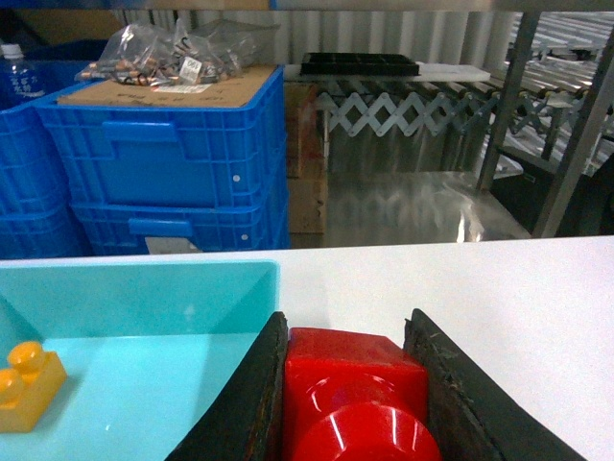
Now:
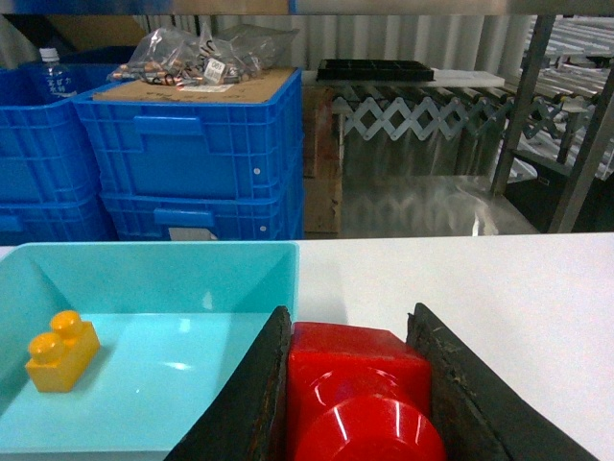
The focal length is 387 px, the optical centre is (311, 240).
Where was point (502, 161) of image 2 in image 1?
[488, 157]
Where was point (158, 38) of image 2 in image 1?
[129, 35]
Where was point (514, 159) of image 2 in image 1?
[500, 156]
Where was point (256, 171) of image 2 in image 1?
[236, 178]
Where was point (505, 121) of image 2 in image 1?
[490, 116]
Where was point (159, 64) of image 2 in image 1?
[131, 63]
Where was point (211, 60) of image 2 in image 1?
[187, 58]
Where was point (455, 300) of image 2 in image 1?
[444, 312]
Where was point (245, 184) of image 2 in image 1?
[224, 192]
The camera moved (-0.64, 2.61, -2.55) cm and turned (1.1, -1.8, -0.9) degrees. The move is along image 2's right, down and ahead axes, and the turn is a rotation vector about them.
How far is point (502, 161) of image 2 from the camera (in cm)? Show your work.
In image 1: (488, 157)
Lens distortion: small
With the camera's turn undone = (488, 157) rotated by (-1.1, 1.8, 0.9) degrees = (503, 166)
Shift in y = 166 - 161 = 5 px, too small to triangulate
Estimated depth ≈ 131.1 cm
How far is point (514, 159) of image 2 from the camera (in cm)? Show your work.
In image 1: (500, 156)
Lens distortion: small
With the camera's turn undone = (500, 156) rotated by (-1.1, 1.8, 0.9) degrees = (516, 166)
Shift in y = 166 - 159 = 7 px, too small to triangulate
Estimated depth ≈ 135.1 cm
